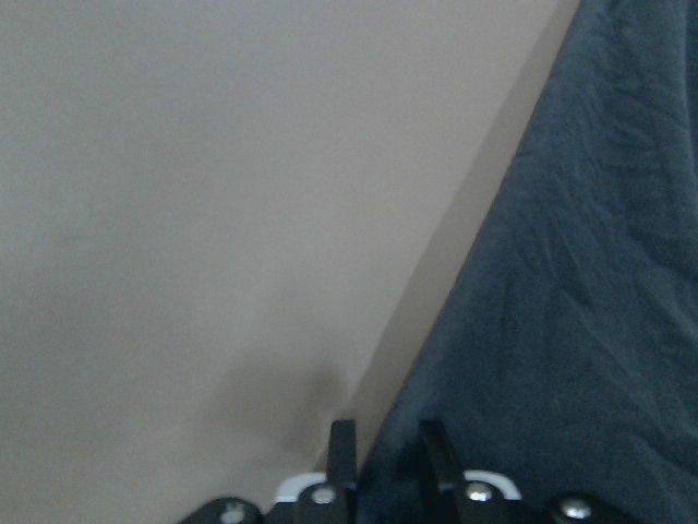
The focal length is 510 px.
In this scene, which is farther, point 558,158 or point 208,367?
point 558,158

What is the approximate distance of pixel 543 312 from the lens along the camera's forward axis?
18.5cm

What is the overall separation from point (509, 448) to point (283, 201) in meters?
0.11

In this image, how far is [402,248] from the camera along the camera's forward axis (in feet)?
0.55

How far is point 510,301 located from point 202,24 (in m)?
0.13

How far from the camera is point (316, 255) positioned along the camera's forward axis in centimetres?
15.2

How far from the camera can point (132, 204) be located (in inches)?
5.14

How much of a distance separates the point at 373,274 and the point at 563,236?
3.23 inches

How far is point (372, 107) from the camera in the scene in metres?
0.17

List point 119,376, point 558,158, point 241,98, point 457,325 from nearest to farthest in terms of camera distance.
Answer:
point 119,376, point 241,98, point 457,325, point 558,158

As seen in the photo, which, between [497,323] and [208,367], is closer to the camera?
[208,367]

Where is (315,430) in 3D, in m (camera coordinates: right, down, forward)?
(-0.010, 0.048, 0.147)

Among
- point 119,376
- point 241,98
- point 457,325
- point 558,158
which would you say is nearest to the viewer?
point 119,376

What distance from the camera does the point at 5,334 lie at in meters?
0.12

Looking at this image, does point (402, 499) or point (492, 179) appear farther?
point (492, 179)

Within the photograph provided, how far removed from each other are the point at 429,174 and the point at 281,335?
7.6 cm

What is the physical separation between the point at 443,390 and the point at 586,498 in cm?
6.1

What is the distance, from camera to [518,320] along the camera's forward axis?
0.594 feet

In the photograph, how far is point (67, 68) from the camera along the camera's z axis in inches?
5.07

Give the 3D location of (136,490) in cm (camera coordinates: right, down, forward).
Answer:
(-5.2, 5.5, 12.3)

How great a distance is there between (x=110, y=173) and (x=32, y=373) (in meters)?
0.05

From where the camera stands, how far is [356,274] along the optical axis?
6.19 inches

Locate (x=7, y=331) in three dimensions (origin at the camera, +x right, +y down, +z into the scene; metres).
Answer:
(-0.078, 0.015, 0.115)
